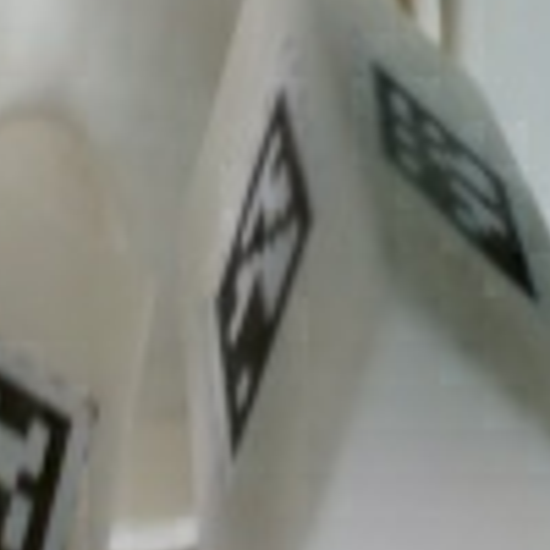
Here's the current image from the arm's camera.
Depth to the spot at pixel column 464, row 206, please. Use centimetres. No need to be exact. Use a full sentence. In this image, the depth of the spot at pixel column 464, row 206 is roughly 10 centimetres.
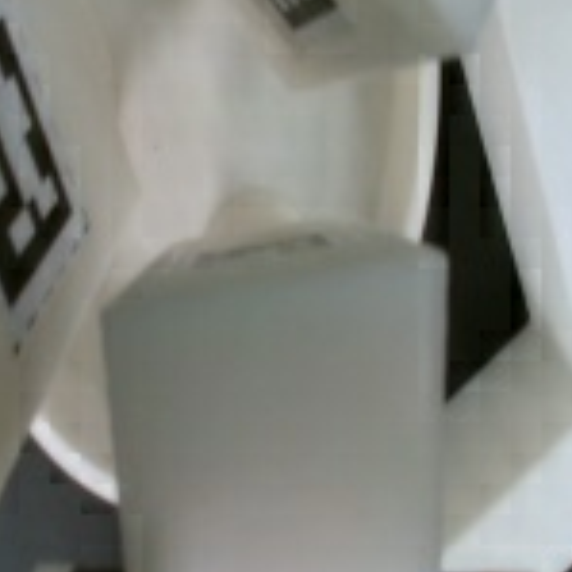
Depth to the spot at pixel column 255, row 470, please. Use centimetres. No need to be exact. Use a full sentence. In this image, the depth of the spot at pixel column 255, row 470 is roughly 7 centimetres.
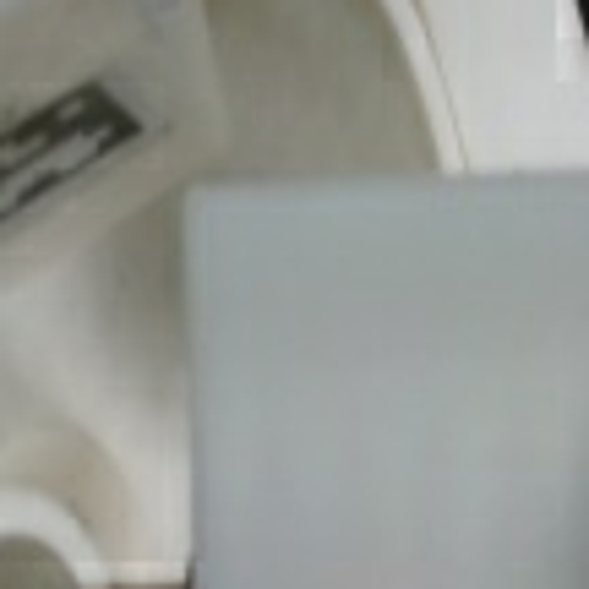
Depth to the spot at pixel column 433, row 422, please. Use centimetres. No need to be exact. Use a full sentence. In this image, the depth of the spot at pixel column 433, row 422 is roughly 7 centimetres.
